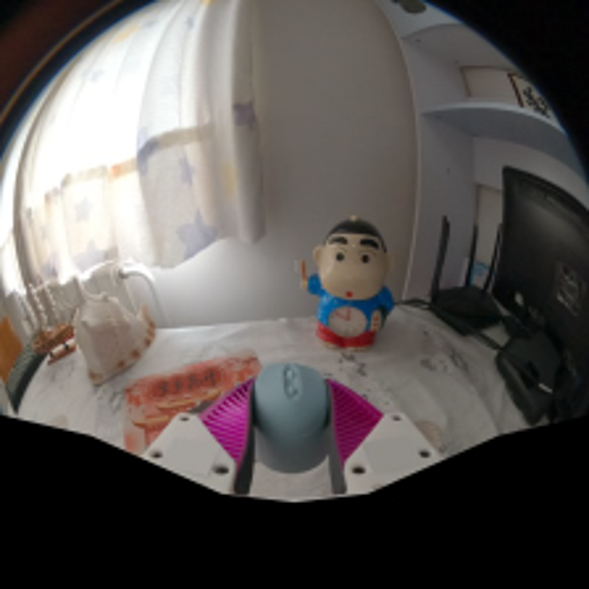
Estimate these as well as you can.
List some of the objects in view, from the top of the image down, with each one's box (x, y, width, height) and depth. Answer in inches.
1. cartoon boy figurine: [300, 216, 94, 134]; 12.1 in
2. red paper packet: [124, 350, 136, 105]; 11.5 in

